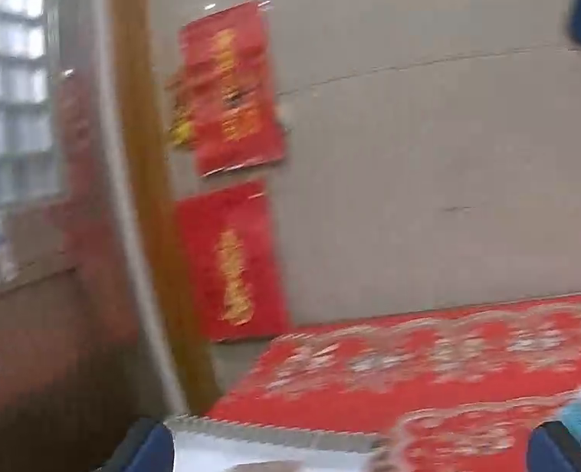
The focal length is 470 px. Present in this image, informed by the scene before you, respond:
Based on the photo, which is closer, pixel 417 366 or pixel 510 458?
pixel 510 458

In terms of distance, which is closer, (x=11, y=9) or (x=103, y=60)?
(x=11, y=9)

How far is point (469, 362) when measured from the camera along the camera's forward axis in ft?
1.668

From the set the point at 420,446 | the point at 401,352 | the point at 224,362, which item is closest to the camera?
the point at 420,446

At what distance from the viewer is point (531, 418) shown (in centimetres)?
36.3

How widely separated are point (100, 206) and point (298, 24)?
0.437 m

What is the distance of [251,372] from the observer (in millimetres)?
627

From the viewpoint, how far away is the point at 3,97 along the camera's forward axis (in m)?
0.549

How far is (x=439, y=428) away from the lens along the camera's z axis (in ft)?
1.273

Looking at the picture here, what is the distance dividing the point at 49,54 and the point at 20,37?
6.4cm

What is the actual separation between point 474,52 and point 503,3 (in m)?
0.102

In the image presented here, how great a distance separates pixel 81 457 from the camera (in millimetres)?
565

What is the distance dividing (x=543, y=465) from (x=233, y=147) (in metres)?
0.748

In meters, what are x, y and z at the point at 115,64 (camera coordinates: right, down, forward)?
(-0.306, -0.299, 0.737)

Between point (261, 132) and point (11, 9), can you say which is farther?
point (261, 132)

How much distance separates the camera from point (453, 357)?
1.752 ft

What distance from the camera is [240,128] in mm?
783

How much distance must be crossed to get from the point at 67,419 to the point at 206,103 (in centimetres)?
55.7

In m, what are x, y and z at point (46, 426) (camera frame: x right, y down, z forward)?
(-0.332, 0.238, 0.526)

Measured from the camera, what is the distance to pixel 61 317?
1.972ft

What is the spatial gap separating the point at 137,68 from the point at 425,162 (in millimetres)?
530

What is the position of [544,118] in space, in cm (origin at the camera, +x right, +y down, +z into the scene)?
(38.7, -19.4, 64.0)

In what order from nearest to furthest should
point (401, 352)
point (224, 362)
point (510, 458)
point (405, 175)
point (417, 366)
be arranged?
1. point (510, 458)
2. point (417, 366)
3. point (401, 352)
4. point (405, 175)
5. point (224, 362)
